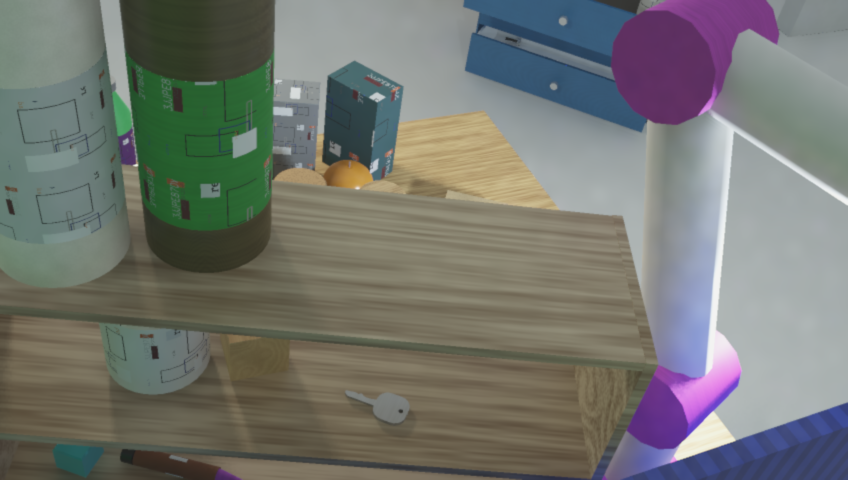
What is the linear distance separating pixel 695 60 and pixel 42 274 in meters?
0.499

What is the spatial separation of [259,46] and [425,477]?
48.6 centimetres

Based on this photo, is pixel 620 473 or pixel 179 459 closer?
pixel 179 459

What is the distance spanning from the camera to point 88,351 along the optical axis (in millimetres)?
720

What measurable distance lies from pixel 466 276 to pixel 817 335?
6.434 ft

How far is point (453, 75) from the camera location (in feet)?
9.828

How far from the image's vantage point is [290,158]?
51.40 inches

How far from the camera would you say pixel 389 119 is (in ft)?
4.347

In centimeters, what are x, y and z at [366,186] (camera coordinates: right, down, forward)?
(-7.6, -7.1, 116.7)

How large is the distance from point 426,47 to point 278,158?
190.0 cm

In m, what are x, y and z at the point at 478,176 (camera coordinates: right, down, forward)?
(0.090, -0.104, 1.442)

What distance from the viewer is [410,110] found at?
2810 millimetres

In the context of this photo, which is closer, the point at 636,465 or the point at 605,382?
the point at 605,382

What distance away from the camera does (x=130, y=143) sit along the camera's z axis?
125.1cm

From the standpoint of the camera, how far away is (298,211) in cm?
66.1

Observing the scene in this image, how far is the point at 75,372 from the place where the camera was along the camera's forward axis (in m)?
0.703

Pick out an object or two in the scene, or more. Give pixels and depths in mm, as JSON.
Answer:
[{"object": "cube", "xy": [77, 458], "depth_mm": 776}]

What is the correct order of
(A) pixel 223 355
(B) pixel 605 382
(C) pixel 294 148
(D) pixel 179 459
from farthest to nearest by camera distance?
(C) pixel 294 148 > (D) pixel 179 459 > (A) pixel 223 355 > (B) pixel 605 382
